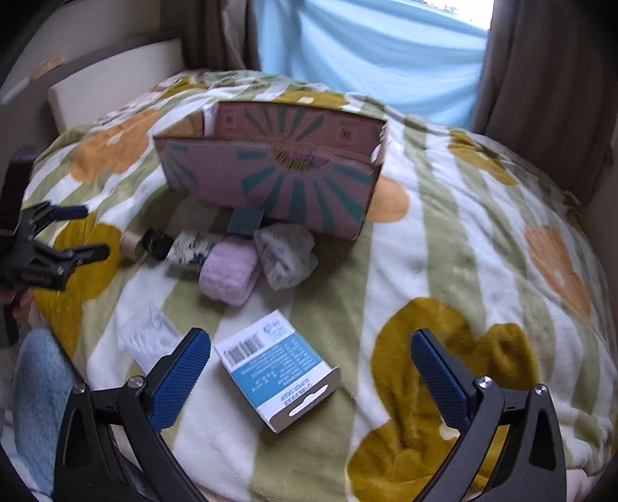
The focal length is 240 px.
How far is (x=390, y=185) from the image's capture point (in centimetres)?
35.3

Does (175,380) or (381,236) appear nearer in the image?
(175,380)

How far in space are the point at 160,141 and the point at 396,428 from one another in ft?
1.409

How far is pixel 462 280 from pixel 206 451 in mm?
304

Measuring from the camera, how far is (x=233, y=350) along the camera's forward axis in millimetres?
175

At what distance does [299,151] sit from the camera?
0.213 m

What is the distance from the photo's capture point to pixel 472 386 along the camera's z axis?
61mm

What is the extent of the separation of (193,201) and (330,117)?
24.5 cm

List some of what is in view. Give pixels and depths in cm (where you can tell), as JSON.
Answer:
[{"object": "blue cloth", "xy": [367, 58]}, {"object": "clear plastic tray", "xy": [148, 340]}, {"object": "blue-and-white carton", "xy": [278, 373], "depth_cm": 16.5}, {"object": "white pouch", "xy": [287, 255], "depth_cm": 22.7}, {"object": "white headboard cushion", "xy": [116, 85]}, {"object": "pink cardboard box", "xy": [270, 182], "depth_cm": 25.2}]

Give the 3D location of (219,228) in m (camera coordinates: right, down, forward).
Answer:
(-0.116, -0.047, 0.293)

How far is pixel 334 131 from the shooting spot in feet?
1.088

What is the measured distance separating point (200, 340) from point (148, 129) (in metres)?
0.586

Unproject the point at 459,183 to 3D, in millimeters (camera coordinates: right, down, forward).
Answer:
(316, -169, 404)

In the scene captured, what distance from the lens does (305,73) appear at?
0.886 m

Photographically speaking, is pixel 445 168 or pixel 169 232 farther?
pixel 445 168

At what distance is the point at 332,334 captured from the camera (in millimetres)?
211

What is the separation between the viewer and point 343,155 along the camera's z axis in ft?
0.669

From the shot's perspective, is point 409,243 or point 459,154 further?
point 459,154
